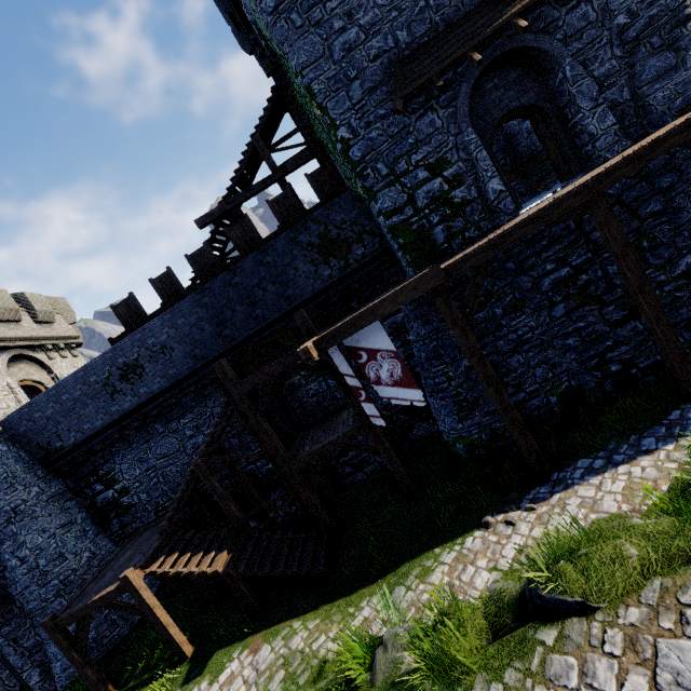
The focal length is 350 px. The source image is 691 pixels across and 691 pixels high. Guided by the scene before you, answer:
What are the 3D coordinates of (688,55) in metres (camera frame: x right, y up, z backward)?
(9.12, 7.71, -9.19)

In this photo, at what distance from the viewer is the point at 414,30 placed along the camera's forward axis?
1002 centimetres

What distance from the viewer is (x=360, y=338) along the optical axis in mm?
9141

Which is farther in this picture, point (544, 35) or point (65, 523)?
point (65, 523)

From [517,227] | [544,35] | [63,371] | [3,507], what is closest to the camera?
[517,227]

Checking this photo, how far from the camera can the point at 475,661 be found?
4.70 metres

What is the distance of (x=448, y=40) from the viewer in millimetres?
9734

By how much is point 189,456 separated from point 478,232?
47.6 feet

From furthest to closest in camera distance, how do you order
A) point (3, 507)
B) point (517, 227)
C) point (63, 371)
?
point (63, 371), point (3, 507), point (517, 227)

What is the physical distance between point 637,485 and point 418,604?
520 centimetres

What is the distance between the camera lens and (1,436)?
1449cm

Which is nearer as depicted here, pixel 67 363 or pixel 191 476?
pixel 191 476

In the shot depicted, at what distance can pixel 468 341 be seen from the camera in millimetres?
8586

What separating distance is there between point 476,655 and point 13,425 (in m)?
18.8

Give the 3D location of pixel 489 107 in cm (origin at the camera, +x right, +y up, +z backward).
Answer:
(454, 750, -1088)

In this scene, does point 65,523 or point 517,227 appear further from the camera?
point 65,523

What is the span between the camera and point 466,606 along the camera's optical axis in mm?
5504

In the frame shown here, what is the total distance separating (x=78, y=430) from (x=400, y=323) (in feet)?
46.8

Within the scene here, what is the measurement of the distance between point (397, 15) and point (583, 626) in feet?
46.7

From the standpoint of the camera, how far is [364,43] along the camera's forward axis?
10.2 m

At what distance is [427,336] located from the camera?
10.7 meters

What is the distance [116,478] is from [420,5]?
816 inches

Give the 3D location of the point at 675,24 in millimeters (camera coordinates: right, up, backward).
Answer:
(8771, 8542, -9188)
